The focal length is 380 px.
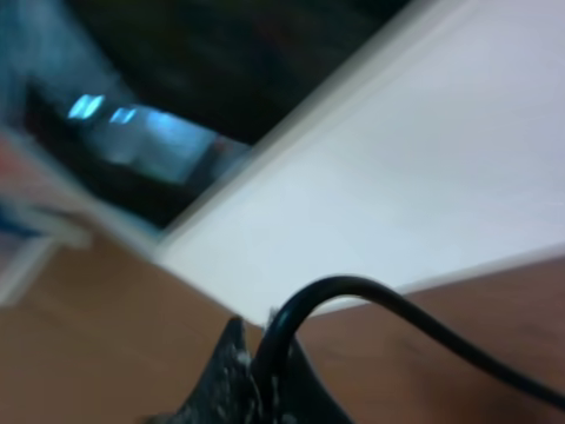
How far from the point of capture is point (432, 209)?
0.570 m

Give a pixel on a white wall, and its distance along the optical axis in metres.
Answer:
[487,141], 0.468 metres

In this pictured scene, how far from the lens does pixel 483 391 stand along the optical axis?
0.515 meters

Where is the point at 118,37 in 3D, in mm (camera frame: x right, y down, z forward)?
(-281, -299, 626)

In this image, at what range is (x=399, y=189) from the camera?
1.844ft

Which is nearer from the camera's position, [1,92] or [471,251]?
[471,251]

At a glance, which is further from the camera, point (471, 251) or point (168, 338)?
point (168, 338)

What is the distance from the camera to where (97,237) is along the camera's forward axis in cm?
89.6

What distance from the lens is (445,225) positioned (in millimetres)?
586

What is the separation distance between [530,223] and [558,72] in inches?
8.47

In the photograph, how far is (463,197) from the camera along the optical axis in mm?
538

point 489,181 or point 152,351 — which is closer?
point 489,181

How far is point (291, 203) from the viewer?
658mm

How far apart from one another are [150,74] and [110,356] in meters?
0.616

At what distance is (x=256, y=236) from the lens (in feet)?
2.508

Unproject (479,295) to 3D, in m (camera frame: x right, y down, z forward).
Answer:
(0.298, 0.126, 0.607)

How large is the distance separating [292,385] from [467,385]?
1.871 ft

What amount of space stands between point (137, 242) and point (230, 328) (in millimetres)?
945
